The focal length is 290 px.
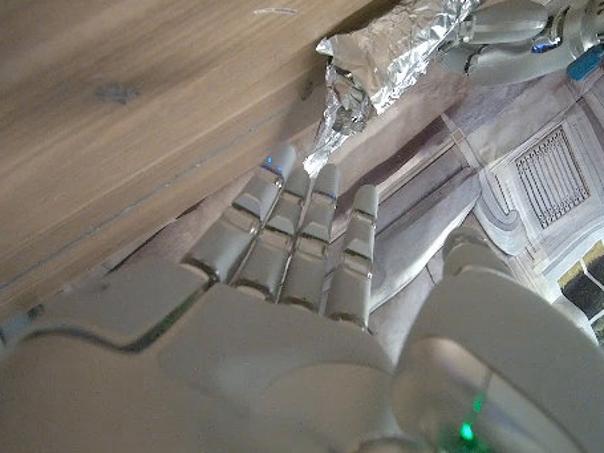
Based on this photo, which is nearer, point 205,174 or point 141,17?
point 141,17

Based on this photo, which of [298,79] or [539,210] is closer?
[298,79]

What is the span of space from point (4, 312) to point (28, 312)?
0.407ft

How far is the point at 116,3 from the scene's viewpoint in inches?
4.79

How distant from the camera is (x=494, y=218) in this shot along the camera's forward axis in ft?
2.237

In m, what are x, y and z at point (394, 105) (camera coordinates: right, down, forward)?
(0.214, -0.254, 0.669)

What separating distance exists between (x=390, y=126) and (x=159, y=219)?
514mm

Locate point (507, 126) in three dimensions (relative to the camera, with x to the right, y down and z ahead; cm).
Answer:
(47.8, -21.3, 66.3)

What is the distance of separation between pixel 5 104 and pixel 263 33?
14.0cm

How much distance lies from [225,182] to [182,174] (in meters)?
0.226

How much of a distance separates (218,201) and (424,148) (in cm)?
47.0

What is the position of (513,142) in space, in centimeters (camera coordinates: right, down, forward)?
(49.1, -17.9, 66.2)

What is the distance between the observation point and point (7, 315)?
0.530m

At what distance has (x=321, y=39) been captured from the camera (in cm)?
25.9

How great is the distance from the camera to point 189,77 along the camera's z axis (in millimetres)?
197

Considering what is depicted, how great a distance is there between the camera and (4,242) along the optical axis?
0.856 ft

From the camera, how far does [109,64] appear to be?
0.487 ft

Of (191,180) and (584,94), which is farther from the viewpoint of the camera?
(584,94)

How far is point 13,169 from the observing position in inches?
7.05

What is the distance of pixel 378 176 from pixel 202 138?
1.464 feet

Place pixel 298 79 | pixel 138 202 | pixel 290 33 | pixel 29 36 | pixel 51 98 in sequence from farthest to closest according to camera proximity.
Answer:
pixel 138 202 → pixel 298 79 → pixel 290 33 → pixel 51 98 → pixel 29 36

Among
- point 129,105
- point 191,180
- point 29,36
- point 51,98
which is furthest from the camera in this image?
point 191,180

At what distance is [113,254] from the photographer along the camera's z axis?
60.4 centimetres
